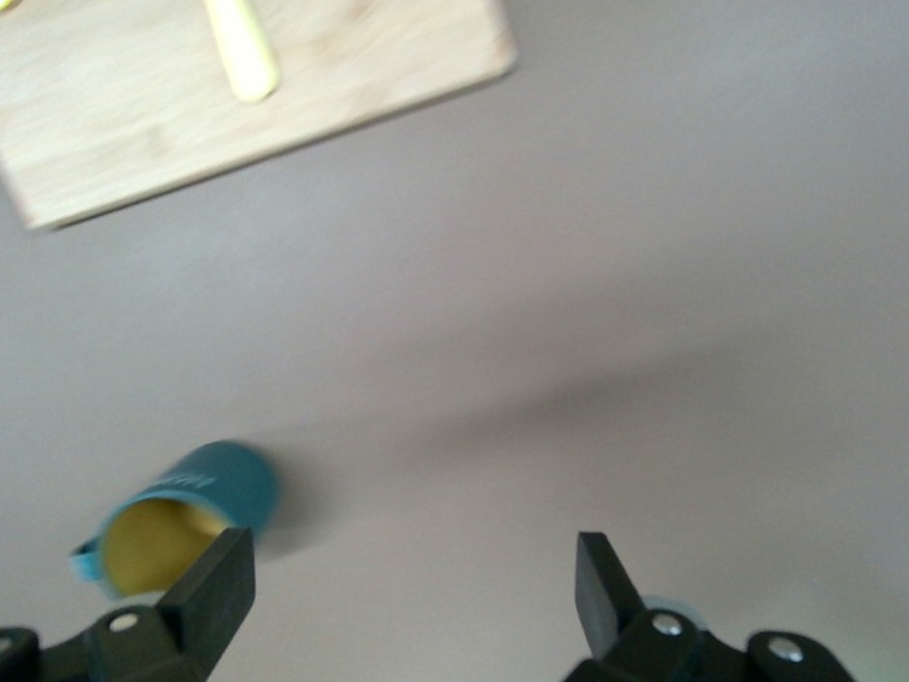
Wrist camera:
forward fingertip travel left to the cup ... 18 cm.
L/R offset from the gripper to the cup ... 14 cm left.
